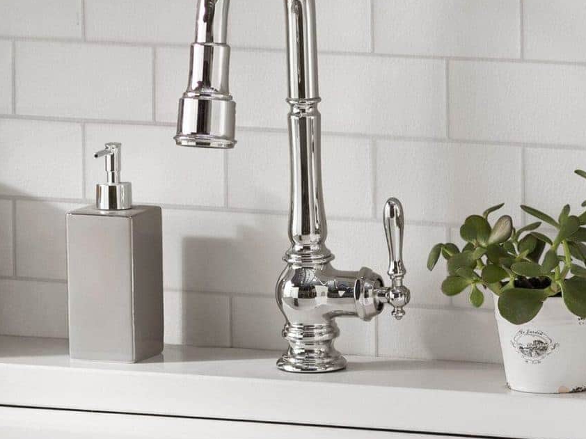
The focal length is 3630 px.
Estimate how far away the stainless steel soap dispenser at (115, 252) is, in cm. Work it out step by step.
Opposite edges: (112, 142), (117, 362)
Real size ≈ 22.5 cm
Size in the image = √((117 - 112)² + (362 - 142)²) = 220 px
Distance = focal length · real size / size in the image = 3630 · 22.5 / 220 = 371.2 cm
